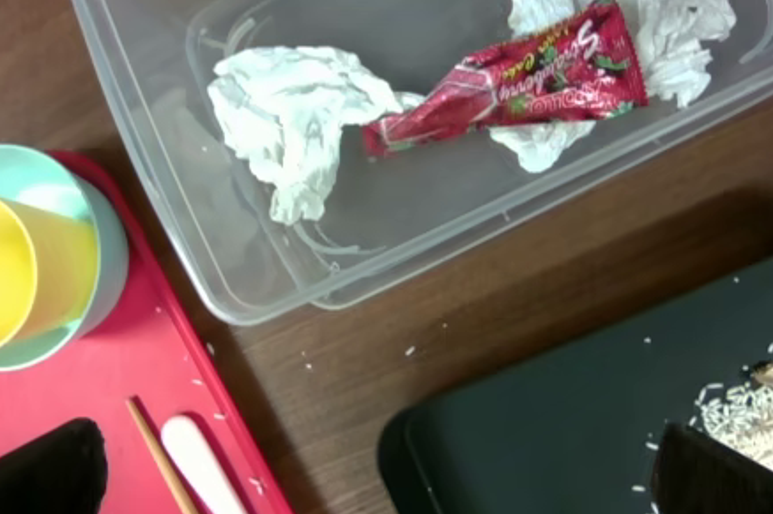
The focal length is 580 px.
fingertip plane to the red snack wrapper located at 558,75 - 20.7 cm
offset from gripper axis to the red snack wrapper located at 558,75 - right by 8.3 cm, then up by 2.9 cm
